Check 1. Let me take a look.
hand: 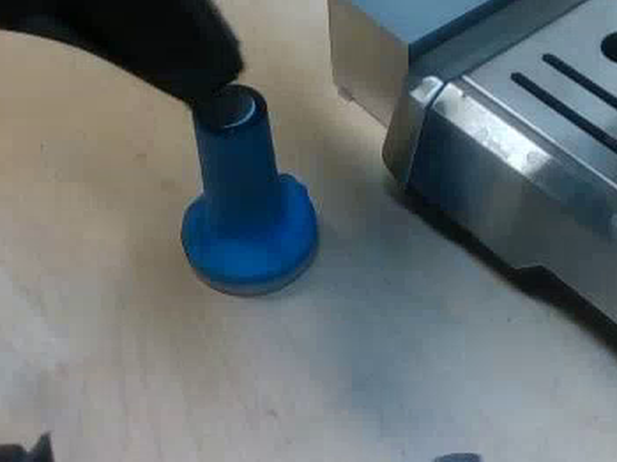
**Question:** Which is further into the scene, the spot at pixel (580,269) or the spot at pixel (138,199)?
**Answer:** The spot at pixel (138,199).

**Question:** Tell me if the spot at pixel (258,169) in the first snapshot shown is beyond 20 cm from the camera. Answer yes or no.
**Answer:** Yes.

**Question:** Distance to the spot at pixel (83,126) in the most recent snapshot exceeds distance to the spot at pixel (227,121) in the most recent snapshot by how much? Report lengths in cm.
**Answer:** 10.7 cm.

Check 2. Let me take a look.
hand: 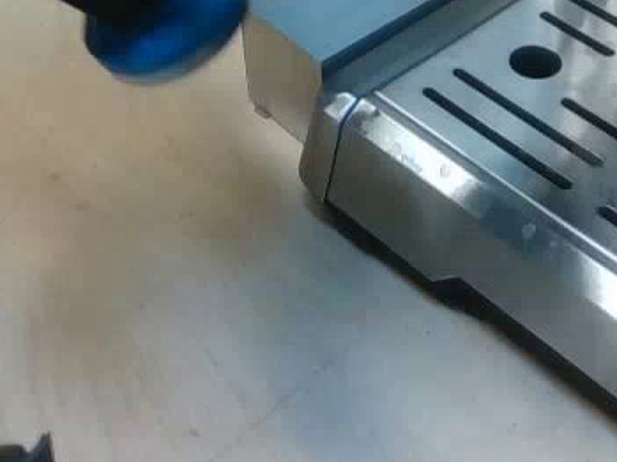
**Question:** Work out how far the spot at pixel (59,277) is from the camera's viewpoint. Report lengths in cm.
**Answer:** 40.9 cm.

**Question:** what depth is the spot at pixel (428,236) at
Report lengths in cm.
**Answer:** 37.2 cm.

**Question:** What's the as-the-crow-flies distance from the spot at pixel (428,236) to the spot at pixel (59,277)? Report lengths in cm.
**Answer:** 14.1 cm.

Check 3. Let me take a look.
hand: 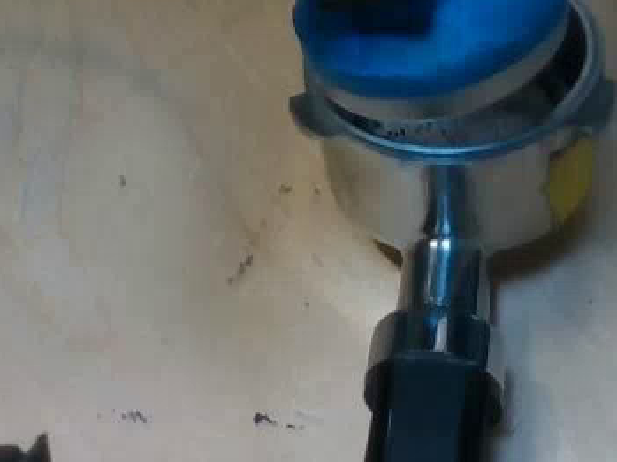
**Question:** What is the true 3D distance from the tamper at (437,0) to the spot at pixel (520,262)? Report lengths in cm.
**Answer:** 7.1 cm.

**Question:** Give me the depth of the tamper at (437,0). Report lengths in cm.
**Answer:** 18.2 cm.

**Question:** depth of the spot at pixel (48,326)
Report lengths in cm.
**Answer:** 24.1 cm.

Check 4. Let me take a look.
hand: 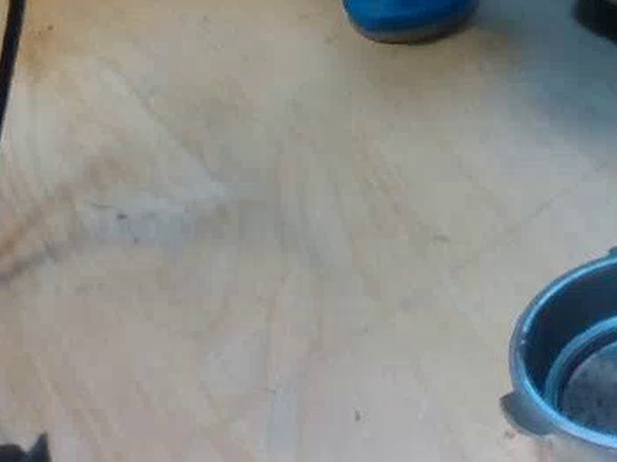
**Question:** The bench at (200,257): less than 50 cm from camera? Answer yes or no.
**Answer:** Yes.

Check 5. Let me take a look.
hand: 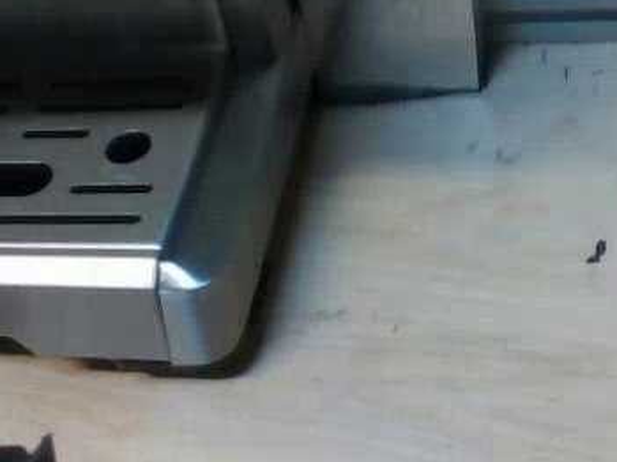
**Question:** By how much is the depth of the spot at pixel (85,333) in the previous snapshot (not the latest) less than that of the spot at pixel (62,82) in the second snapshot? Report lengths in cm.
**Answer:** 15.6 cm.

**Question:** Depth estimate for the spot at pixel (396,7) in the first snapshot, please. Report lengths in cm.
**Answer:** 42.0 cm.

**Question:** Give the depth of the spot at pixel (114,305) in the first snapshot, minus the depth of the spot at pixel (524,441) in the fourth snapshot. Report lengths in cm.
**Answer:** 13.2 cm.

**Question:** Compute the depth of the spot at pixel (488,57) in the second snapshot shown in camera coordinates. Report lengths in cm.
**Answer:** 39.6 cm.

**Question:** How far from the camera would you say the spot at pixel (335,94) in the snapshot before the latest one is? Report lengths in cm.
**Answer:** 38.4 cm.

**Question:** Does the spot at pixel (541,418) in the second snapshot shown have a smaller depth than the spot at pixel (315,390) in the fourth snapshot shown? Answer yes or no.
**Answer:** No.

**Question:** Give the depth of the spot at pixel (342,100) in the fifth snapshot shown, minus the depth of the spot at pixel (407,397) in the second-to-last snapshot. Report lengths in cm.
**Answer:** 23.8 cm.

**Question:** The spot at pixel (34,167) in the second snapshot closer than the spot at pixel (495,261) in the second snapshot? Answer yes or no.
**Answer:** No.

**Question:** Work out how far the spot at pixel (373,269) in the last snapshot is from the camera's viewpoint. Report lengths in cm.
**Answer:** 44.5 cm.

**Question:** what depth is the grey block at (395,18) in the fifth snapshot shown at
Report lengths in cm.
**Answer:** 48.3 cm.

